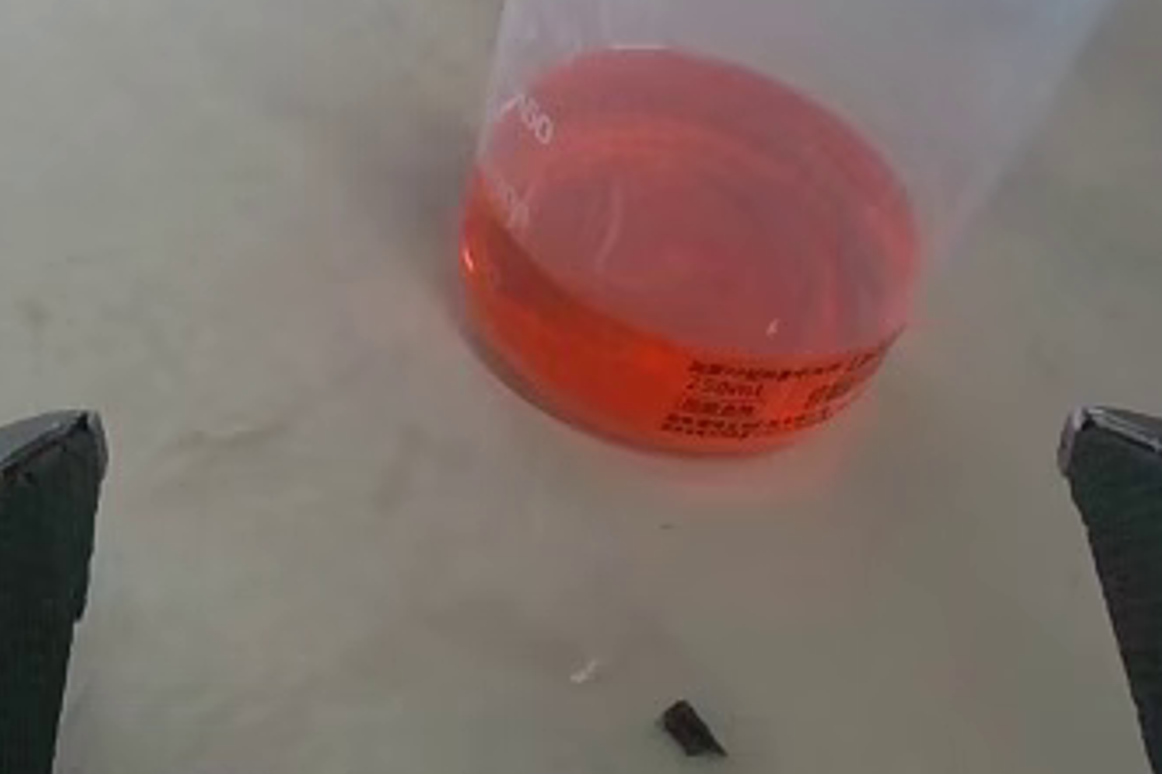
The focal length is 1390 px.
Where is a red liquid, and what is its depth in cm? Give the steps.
Location: (649, 313)
Endpoints: (471, 200), (905, 308)
Apparent size = sqrt((905 - 471)**2 + (308 - 200)**2) = 447 px
Real size ~ 5.1 cm
Distance = focal length * real size / apparent size = 1390 * 5.1 / 447 = 15.9 cm
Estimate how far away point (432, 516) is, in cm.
14.5
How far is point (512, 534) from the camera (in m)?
0.145
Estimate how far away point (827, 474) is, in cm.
15.9
